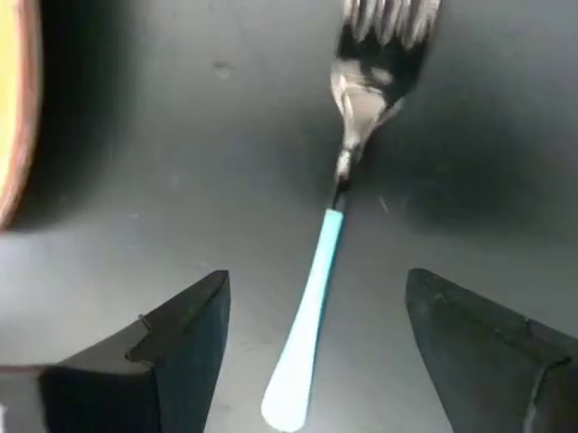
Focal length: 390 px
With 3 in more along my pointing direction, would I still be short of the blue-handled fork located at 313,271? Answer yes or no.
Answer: No.
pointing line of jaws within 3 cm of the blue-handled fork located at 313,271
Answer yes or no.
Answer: Yes.
